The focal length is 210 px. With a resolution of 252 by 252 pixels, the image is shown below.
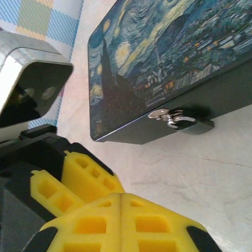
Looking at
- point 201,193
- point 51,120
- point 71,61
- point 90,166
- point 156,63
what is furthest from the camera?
point 51,120

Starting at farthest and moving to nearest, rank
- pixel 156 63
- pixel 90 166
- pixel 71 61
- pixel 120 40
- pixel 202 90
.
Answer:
pixel 71 61, pixel 120 40, pixel 156 63, pixel 202 90, pixel 90 166

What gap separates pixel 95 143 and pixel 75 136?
109 mm

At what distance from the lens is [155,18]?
0.683 feet

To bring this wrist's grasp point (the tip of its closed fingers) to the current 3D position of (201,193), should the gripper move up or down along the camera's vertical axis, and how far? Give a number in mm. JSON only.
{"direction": "down", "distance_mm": 41}

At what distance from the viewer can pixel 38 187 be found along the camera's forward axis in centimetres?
10.4

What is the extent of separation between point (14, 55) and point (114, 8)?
23.5 centimetres

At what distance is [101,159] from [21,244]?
1.046ft

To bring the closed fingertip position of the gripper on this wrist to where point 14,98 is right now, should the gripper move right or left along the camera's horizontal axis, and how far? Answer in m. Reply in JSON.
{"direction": "left", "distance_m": 0.050}

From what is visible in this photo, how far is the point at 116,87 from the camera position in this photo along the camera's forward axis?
24.9cm

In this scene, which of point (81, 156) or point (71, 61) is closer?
point (81, 156)

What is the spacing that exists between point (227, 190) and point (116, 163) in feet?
0.652

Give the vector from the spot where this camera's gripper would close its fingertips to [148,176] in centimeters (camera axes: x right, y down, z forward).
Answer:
(3.5, 3.9, 21.3)

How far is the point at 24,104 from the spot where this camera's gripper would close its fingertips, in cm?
7.0

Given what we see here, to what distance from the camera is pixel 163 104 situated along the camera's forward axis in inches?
7.31

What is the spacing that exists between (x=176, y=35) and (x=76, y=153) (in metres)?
0.132

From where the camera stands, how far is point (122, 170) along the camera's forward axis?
1.170ft

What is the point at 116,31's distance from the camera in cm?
26.6

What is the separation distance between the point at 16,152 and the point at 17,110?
0.105 ft

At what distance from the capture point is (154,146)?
0.304 m

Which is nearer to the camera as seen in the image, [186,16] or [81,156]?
[81,156]

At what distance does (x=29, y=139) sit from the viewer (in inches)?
5.42

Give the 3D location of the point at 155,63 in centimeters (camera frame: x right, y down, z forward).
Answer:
(2.8, -6.0, 19.9)

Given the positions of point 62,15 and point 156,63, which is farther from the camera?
point 62,15

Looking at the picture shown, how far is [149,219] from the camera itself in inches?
2.81

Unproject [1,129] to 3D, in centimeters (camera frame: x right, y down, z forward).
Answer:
(-8.1, 0.3, 13.0)

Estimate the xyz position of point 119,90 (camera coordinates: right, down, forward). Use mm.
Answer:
(-8, -42, 243)
